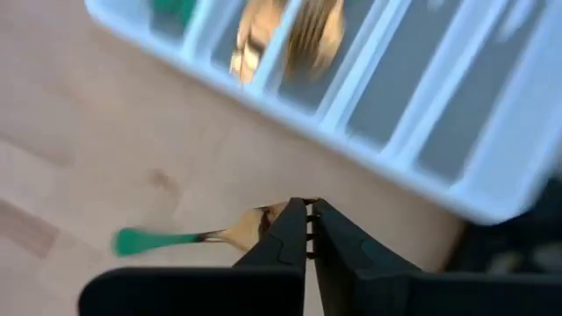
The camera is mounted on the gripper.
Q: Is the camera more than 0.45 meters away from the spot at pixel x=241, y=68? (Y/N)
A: N.
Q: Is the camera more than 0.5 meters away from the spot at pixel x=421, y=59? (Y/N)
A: N.
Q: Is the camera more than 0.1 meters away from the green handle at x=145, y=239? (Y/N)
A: Y.
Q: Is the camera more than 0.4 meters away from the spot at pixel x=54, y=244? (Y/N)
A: N.
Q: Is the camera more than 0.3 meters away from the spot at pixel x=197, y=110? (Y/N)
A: N.
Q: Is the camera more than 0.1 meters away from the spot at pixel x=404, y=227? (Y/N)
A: Y.
